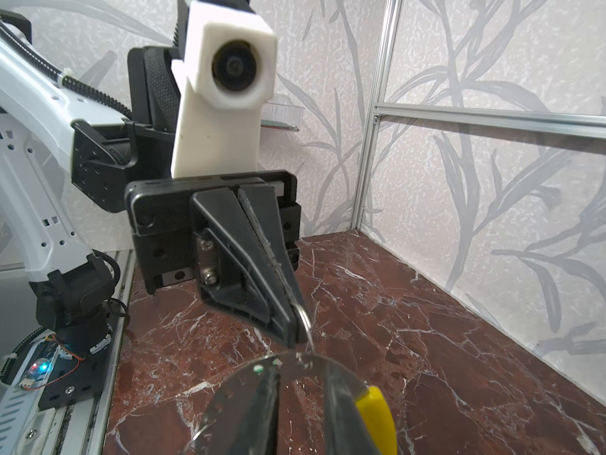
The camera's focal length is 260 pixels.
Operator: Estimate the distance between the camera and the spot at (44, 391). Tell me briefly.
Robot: 347 mm or so.
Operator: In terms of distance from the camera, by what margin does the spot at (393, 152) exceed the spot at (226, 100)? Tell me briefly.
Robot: The spot at (393, 152) is 698 mm farther back.
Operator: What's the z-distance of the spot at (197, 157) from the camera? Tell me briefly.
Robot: 152 mm.
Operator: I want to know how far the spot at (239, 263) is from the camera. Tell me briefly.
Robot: Estimated at 115 mm.
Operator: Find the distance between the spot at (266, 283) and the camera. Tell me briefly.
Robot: 106 mm or so.
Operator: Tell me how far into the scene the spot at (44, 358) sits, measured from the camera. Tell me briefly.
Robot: The camera is 391 mm from the spot at (44, 358).
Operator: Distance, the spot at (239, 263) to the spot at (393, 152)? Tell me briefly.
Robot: That's roughly 806 mm.
